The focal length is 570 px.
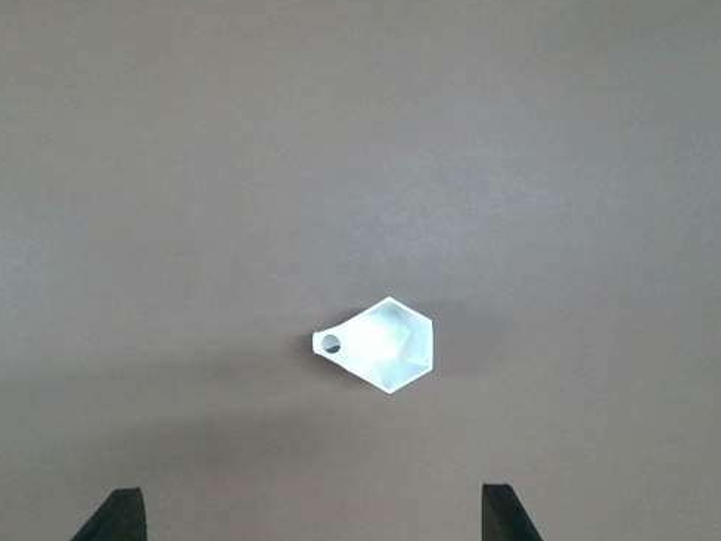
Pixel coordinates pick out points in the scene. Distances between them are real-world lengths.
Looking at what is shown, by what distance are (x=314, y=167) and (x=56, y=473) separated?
0.437 metres

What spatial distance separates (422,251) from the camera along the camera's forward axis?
24.16 inches

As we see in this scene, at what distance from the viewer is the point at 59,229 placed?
0.610 meters

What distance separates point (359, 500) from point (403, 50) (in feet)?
1.595

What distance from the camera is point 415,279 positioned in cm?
61.3

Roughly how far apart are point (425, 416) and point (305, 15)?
44.9 centimetres

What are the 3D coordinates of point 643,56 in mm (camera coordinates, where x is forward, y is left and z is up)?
(618, -303, 229)

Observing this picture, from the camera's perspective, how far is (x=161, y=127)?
2.008ft

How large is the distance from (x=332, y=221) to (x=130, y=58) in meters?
0.279

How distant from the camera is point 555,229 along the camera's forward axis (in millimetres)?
615

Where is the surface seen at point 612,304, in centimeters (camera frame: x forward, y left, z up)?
(61.5, -27.1, -3.7)

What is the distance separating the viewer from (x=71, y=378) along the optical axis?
0.609m

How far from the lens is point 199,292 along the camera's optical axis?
611 mm

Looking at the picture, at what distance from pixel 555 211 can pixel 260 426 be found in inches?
15.46

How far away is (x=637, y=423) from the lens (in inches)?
24.17

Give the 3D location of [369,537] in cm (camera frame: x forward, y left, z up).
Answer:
(61.0, -1.0, -29.1)

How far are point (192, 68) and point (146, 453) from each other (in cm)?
41.8

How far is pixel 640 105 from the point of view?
617 mm
